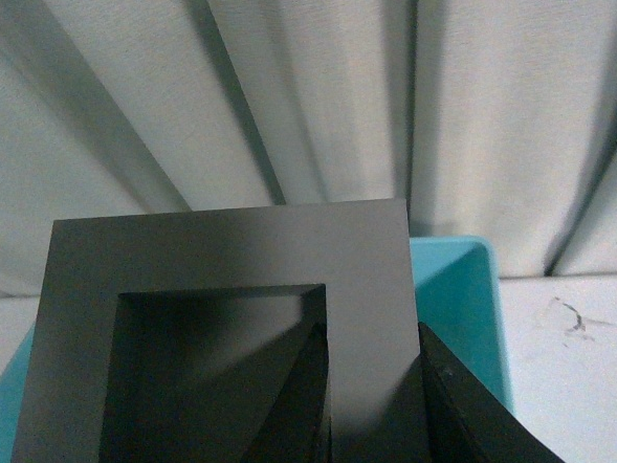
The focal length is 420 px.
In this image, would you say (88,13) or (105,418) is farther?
(88,13)

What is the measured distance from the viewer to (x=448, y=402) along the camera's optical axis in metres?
0.072

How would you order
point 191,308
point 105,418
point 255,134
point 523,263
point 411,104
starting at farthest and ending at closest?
point 523,263, point 255,134, point 411,104, point 191,308, point 105,418

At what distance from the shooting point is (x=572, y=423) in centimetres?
26.2

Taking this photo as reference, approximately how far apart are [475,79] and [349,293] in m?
0.134

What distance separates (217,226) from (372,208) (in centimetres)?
3.7

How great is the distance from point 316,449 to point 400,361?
0.025 meters

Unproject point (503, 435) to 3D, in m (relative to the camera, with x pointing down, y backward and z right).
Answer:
(0.032, -0.063, 0.030)

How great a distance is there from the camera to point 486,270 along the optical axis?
0.234 meters

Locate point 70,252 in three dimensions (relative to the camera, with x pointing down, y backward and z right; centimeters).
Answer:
(0.5, -10.1, -5.7)

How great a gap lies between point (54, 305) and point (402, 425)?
8.2 cm

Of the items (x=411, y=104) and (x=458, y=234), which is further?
(x=458, y=234)

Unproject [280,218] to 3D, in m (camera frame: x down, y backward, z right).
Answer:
(-0.003, -0.098, -0.007)

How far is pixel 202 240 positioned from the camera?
0.099m

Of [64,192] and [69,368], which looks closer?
[69,368]

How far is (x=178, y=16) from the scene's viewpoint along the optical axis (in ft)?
0.593

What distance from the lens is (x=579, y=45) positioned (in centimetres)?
17.5

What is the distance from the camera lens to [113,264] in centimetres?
9.9

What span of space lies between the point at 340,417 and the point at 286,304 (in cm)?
3.5

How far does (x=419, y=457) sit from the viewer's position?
3.07 inches

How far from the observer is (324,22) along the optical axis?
0.159 meters

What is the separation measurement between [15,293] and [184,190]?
0.336 meters

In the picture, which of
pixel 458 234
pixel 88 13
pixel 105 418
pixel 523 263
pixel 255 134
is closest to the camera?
pixel 105 418
